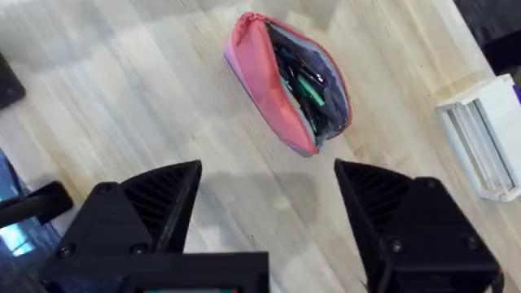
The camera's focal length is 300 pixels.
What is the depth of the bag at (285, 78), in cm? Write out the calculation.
Actual span: about 12.7 cm
Endpoints: (254, 102), (325, 50)
Apparent span = sqrt((325 - 254)^2 + (102 - 50)^2) = 88 px
Depth = focal length * actual span / apparent span = 300 * 12.7 / 88 = 43.3 cm
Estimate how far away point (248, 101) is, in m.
0.483
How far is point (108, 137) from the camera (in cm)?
45.1
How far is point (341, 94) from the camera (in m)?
0.427
